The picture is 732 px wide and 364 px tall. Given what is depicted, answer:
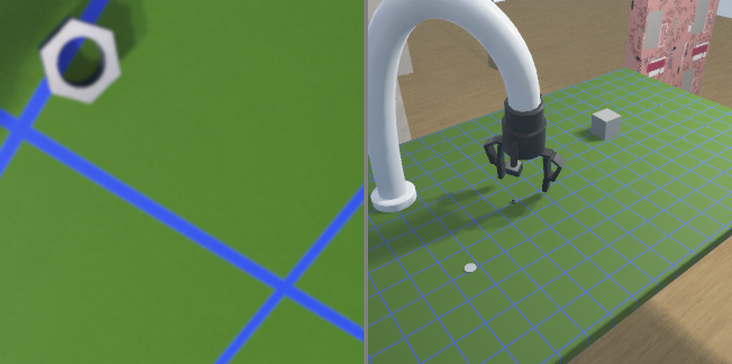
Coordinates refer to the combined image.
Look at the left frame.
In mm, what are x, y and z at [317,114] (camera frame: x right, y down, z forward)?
(20, -10, 106)

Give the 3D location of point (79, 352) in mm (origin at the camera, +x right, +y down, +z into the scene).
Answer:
(-18, 30, 108)

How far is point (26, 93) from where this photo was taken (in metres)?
0.092

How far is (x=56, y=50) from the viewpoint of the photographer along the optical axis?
8.6cm

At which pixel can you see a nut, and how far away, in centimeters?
[98, 74], 9.1 centimeters

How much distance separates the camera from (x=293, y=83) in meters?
0.103

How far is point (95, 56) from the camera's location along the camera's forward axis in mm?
93

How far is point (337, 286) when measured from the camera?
4.68 inches

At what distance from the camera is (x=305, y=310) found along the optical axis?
4.68 inches

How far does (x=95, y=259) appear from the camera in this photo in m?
0.103

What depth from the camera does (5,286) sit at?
10.0 cm
